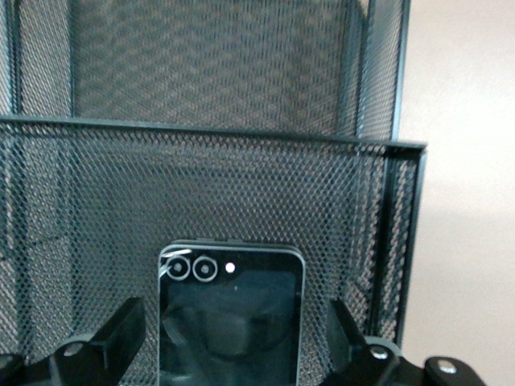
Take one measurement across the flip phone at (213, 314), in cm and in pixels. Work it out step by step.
Actual size ≈ 6.9 cm
Endpoints: (159, 314), (300, 314)
Size in the image = 300 - 159 = 141 px
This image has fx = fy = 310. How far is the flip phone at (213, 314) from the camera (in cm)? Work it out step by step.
Depth = focal length * actual size / size in the image = 310 * 6.9 / 141 = 15.2 cm
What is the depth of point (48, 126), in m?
0.13
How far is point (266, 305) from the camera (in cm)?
15.1
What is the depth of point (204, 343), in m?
0.15
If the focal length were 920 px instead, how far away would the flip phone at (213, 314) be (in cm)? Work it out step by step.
Depth = focal length * actual size / size in the image = 920 * 6.9 / 141 = 45.0 cm
